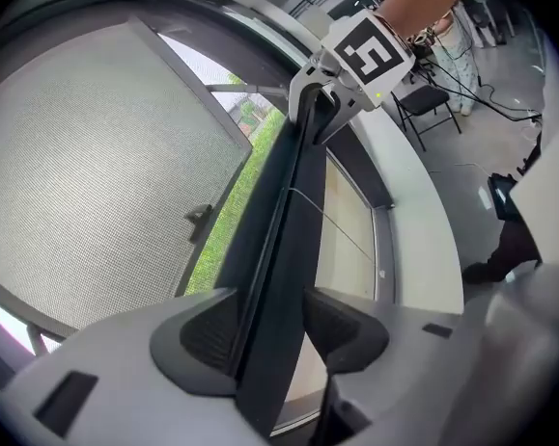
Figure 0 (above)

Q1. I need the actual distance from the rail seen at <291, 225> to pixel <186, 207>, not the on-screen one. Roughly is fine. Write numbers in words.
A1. thirty-six centimetres

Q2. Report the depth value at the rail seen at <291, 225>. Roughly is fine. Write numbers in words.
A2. fifteen centimetres

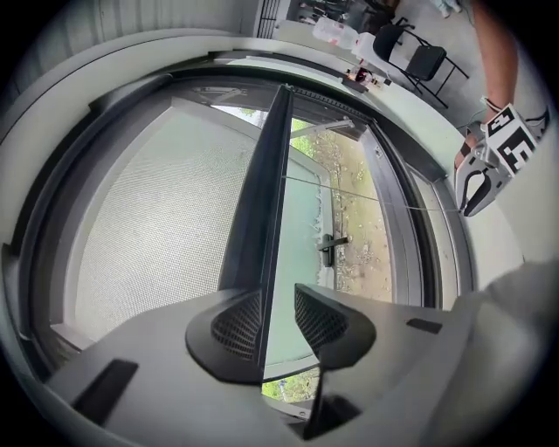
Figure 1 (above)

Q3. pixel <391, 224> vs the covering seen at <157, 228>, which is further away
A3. pixel <391, 224>

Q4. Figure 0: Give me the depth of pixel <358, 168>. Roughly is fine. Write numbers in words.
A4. fifty-nine centimetres

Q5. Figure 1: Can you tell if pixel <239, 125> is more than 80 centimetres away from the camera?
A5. no

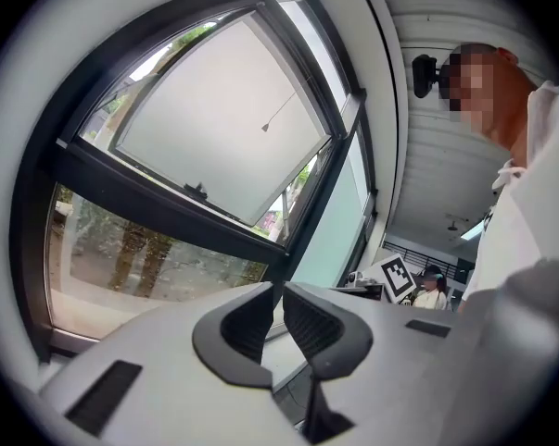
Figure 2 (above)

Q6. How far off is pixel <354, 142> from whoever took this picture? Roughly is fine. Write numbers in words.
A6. one hundred nineteen centimetres

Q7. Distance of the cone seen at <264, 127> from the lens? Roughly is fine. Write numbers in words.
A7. fifty-nine centimetres

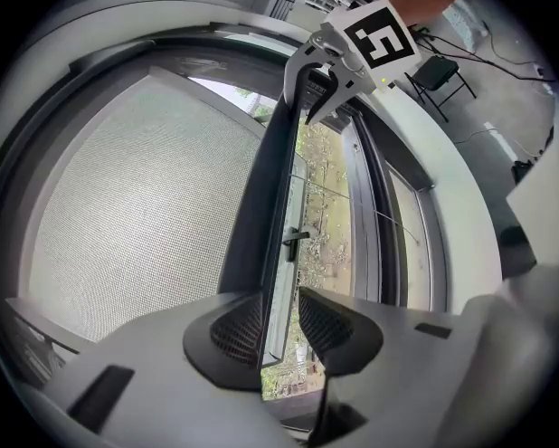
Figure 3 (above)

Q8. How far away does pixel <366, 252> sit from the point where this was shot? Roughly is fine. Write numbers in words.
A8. twenty-six centimetres

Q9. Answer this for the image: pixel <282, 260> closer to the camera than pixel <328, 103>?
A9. no

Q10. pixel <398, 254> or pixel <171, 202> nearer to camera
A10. pixel <398, 254>

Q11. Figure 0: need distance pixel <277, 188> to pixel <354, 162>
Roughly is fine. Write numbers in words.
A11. fifty-seven centimetres

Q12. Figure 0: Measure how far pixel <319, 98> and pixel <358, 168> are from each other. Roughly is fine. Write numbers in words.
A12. thirty-four centimetres

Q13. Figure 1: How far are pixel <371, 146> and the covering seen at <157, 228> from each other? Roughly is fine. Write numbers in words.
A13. sixty-eight centimetres

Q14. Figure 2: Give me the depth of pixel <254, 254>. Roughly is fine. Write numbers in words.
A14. fifty-three centimetres

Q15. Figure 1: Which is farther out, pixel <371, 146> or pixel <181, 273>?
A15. pixel <371, 146>

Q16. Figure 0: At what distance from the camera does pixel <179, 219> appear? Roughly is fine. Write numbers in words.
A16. thirty-five centimetres

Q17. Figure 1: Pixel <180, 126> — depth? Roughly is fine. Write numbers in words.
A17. thirty-four centimetres

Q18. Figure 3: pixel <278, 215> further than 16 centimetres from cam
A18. no

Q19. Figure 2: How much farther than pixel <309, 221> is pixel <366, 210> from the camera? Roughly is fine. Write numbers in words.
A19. one hundred forty-three centimetres

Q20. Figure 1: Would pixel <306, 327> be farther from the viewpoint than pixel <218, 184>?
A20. no

